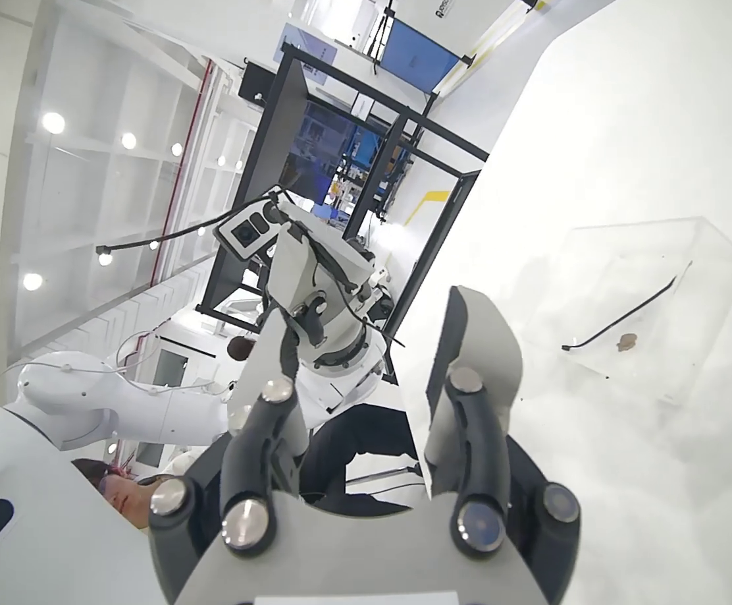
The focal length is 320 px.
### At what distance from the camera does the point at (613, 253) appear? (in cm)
Close to 23.7 centimetres.

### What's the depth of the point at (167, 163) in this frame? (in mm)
Roughly 3558 millimetres.

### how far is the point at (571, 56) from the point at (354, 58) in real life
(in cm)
approx 251.8 centimetres

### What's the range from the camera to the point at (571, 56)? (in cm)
37.9 centimetres or so.

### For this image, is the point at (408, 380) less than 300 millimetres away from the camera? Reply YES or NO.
NO

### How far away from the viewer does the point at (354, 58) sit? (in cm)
I'd say 231.5 centimetres.

